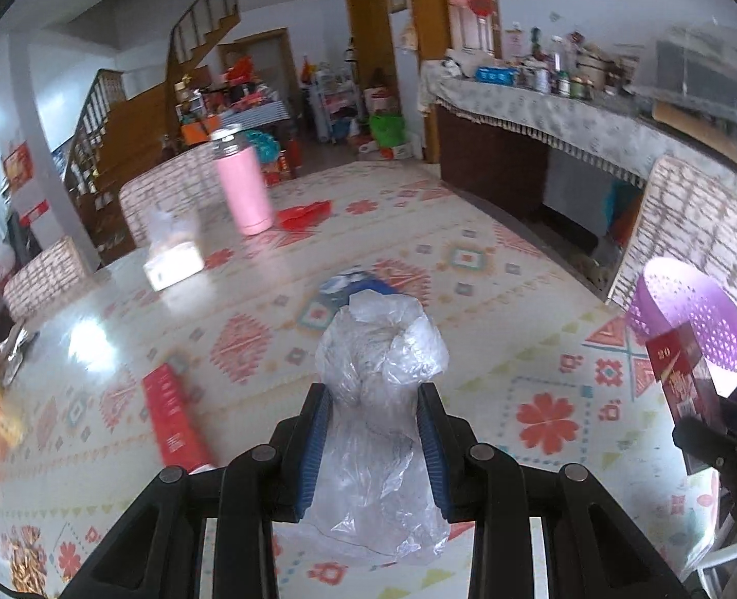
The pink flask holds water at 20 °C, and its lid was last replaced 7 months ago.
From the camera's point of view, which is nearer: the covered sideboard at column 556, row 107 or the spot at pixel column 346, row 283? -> the spot at pixel column 346, row 283
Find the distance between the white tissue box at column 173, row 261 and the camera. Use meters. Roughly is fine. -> 0.41 m
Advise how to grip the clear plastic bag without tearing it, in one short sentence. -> Close the jaws gently around the bunched plastic and lift it slowly.
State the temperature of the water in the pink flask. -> 20 °C
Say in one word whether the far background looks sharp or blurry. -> Blurry
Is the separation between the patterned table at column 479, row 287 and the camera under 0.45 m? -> yes
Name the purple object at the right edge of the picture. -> A plastic basket
